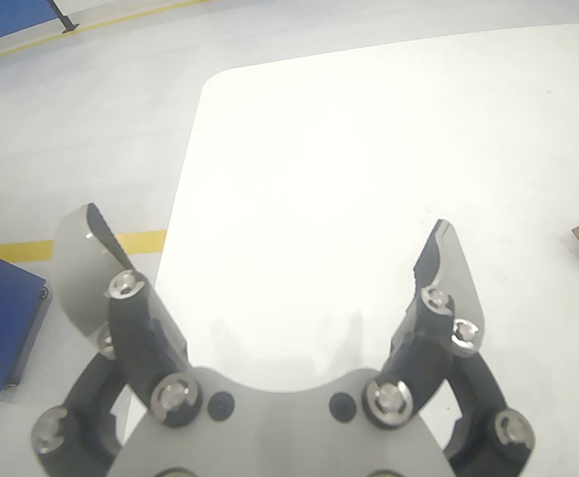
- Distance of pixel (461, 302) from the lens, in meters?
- 0.089 meters
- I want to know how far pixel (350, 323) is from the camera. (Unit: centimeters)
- 27.0 centimeters
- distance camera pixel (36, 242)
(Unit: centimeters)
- 131.4 centimeters
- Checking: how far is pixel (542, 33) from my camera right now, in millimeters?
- 428 millimeters
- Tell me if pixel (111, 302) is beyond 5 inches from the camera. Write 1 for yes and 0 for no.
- 0
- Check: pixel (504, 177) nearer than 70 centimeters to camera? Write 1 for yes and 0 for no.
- 1
